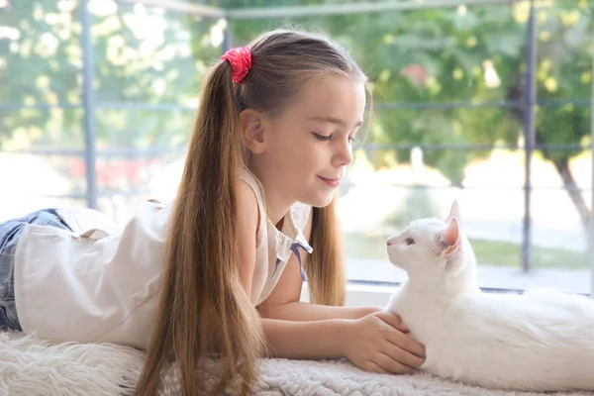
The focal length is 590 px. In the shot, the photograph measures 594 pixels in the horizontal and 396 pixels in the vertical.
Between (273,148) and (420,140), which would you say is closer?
(273,148)

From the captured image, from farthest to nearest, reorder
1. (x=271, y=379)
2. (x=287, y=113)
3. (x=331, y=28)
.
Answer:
(x=331, y=28) > (x=287, y=113) > (x=271, y=379)

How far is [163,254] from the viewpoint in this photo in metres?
1.01

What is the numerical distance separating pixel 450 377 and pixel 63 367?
1.86 feet

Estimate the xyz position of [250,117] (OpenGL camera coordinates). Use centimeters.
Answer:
(-8, 14, -103)

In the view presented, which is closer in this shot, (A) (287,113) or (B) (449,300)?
(B) (449,300)

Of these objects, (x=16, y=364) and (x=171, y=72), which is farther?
(x=171, y=72)

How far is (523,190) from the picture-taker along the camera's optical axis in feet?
5.41

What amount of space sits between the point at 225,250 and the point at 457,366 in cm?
39

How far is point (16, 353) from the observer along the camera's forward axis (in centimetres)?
92

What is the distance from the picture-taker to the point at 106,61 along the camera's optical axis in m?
1.97

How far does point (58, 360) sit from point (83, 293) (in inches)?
7.3

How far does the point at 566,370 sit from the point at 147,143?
158cm

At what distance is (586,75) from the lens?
4.87 ft

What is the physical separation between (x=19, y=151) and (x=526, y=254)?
169 centimetres

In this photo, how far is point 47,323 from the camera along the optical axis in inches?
40.9

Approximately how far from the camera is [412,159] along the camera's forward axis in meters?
1.78

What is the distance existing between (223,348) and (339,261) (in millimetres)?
409

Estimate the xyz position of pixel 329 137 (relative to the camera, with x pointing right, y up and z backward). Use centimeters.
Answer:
(5, 10, -100)

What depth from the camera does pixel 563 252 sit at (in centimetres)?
156

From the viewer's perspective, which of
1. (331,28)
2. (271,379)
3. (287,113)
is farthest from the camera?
(331,28)

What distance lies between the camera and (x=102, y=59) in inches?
77.5

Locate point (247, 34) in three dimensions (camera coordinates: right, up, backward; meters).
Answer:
(-0.15, 0.50, -1.81)
